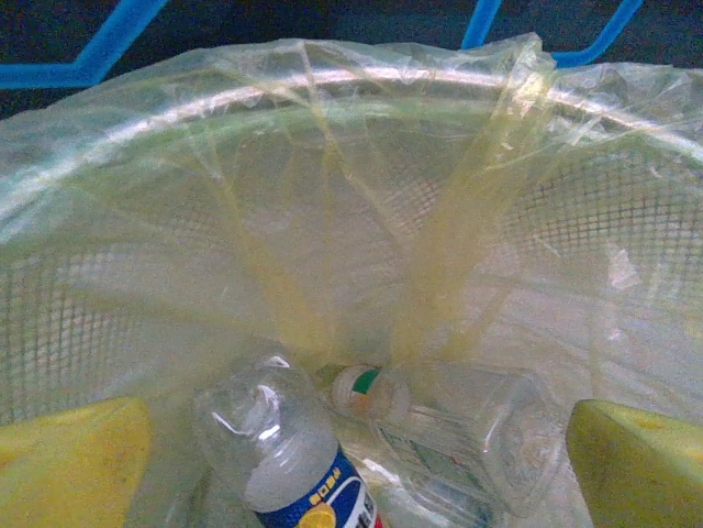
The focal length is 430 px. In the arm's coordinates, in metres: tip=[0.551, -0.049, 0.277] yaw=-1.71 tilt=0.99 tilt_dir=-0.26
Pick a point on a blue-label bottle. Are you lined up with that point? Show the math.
Blue-label bottle: at (298, 455)
Spot straight below the gripper: (312, 463)
Offset right in the image ≈ -0.007 m
Offset up in the image ≈ 0.003 m
Image right, in the arm's axes = (cos(yaw), sin(yaw)) = (cos(-1.71), sin(-1.71)) = (-0.139, -0.990)
Image up, in the arm's axes = (-sin(yaw), cos(yaw)) = (0.990, -0.139)
Move = offset right × image right + offset up × image up = -0.007 × (-0.139, -0.990) + 0.003 × (0.990, -0.139) = (0.004, 0.007) m
Goal = tip + move = (0.551, -0.049) + (0.004, 0.007) = (0.555, -0.042) m
Length of the move = √(0.004² + 0.007²) = 0.008 m
Lined up (within 0.02 m)? 0.008 < 0.02, so yes
